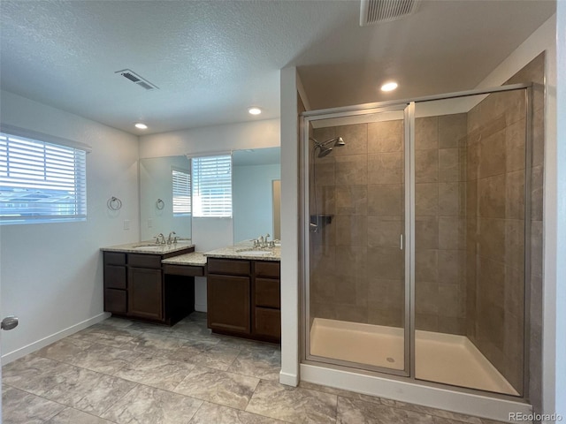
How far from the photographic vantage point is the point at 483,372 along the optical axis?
6.28 ft

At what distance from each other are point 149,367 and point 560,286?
266 cm

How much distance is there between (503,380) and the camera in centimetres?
174

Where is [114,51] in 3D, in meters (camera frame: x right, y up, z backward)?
(-1.19, 1.13, -1.65)

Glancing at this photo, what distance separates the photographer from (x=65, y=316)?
257 centimetres

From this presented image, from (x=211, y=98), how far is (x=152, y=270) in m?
2.03

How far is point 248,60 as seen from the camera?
1764mm

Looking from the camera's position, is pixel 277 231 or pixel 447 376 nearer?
pixel 447 376

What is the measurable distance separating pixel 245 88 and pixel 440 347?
311 cm

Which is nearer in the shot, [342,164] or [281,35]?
[281,35]

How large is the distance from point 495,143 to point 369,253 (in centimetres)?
146

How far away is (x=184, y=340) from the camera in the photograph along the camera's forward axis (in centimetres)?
250

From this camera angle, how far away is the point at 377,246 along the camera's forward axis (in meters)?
2.55

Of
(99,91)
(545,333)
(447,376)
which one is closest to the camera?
(545,333)

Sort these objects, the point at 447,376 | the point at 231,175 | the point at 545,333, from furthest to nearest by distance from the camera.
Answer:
the point at 231,175
the point at 447,376
the point at 545,333

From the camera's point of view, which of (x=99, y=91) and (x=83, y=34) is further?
(x=99, y=91)

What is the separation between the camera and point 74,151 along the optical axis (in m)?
2.70

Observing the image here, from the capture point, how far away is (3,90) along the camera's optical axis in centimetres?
212

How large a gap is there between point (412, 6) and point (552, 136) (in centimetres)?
113

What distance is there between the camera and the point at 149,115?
272 centimetres

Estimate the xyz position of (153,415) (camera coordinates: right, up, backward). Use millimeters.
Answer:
(-875, -1377, -1587)

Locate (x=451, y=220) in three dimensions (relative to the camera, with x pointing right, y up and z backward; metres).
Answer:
(1.68, -0.08, -2.34)

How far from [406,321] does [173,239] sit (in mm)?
2980
